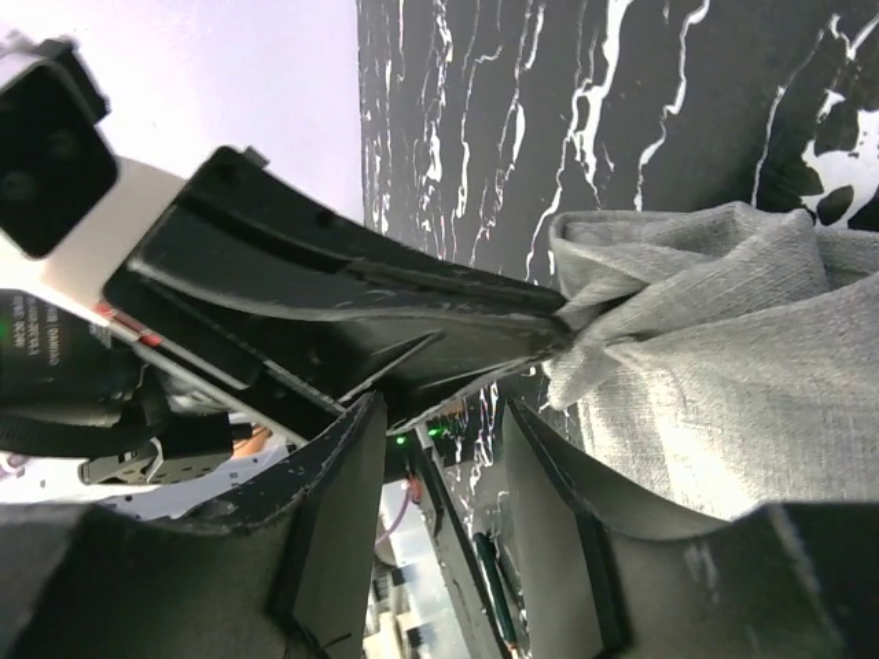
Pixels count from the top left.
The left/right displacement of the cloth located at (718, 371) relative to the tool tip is 7cm to the right.
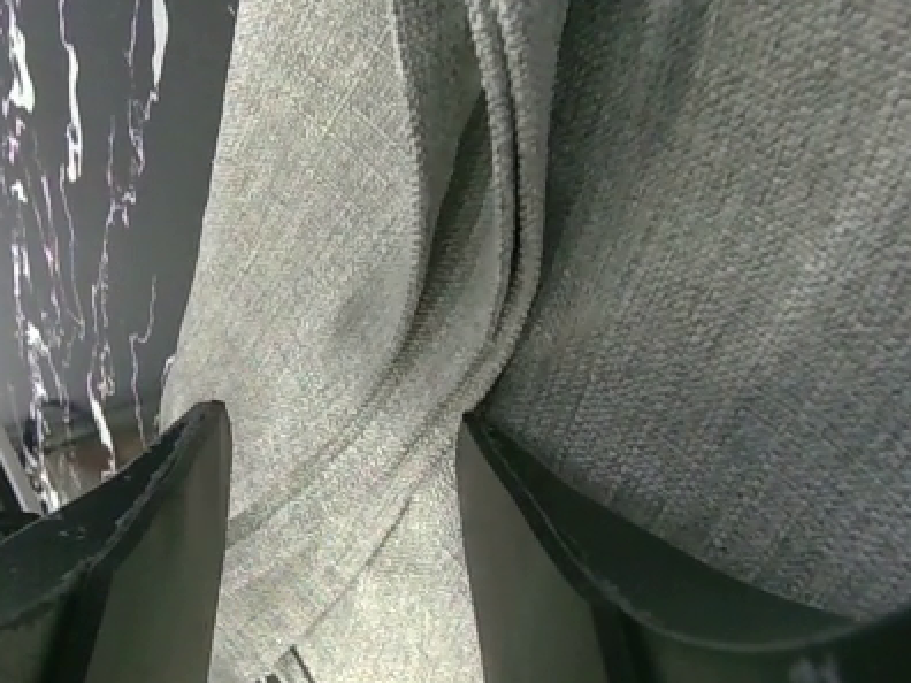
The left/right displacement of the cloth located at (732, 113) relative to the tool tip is 4cm to the right.
